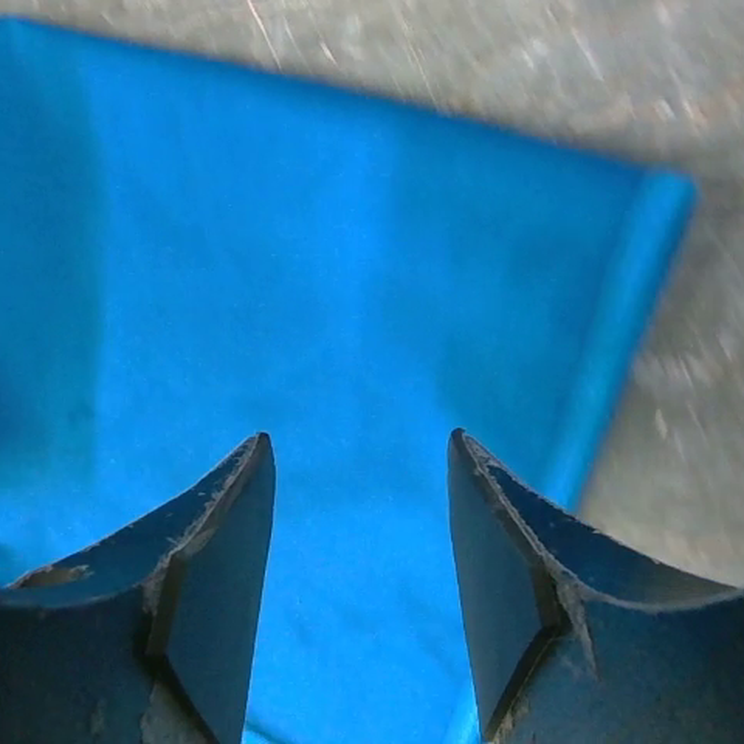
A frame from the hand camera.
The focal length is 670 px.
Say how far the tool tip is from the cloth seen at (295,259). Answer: 80 millimeters
